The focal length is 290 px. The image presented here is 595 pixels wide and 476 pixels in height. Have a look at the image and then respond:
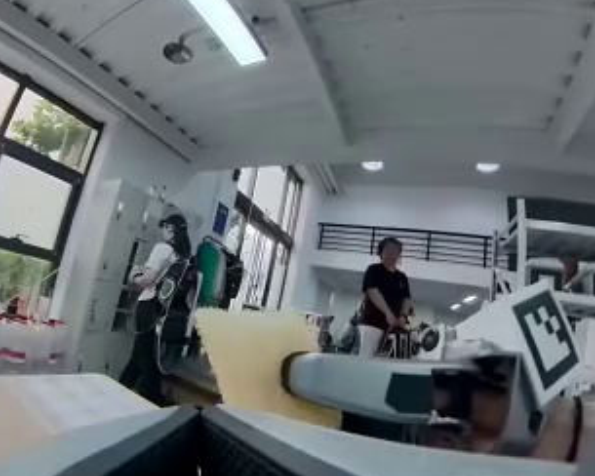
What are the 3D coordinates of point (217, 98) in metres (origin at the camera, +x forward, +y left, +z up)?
(2.830, 0.746, 1.450)

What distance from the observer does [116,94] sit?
2.453 metres

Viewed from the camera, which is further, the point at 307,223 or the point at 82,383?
the point at 307,223

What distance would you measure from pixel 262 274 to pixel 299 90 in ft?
10.804

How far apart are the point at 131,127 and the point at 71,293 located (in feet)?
6.325

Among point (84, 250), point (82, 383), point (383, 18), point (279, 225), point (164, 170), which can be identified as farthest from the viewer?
point (279, 225)

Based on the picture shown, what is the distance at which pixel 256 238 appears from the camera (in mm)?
5088

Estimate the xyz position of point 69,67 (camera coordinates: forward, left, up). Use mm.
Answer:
(1945, 1917, 1643)

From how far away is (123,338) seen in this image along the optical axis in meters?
2.279

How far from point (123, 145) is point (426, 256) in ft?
17.124

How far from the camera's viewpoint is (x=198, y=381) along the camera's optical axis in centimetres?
254.5

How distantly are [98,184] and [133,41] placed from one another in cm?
136.6

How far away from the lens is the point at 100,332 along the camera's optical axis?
2.037m

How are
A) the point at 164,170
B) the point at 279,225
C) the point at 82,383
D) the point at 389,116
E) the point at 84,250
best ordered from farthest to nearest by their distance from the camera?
the point at 279,225 → the point at 164,170 → the point at 389,116 → the point at 84,250 → the point at 82,383

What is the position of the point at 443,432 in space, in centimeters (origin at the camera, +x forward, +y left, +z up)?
(13.6, -8.1, -9.5)

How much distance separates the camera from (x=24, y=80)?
5.934 ft

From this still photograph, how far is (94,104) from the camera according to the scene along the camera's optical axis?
2373 mm

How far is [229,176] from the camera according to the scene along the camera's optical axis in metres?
4.650

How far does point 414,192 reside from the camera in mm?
5727

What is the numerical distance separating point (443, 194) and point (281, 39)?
14.707 feet

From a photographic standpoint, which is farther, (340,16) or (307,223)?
(307,223)

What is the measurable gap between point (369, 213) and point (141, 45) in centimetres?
475.9
